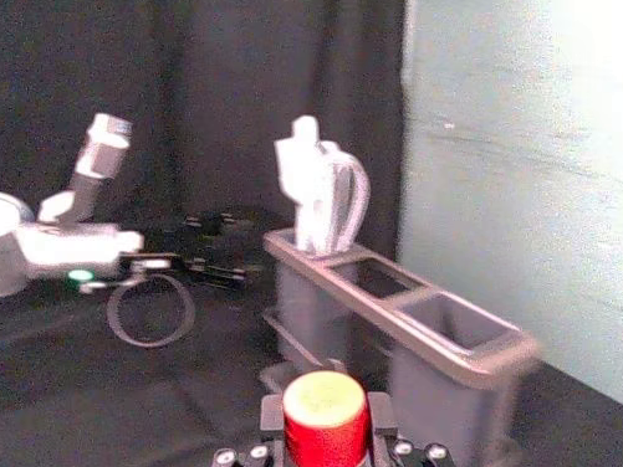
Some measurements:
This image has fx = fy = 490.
Give the pixel coordinates of the dark curtain. Not visible? Then just say N/A.
Answer:
(144, 71)
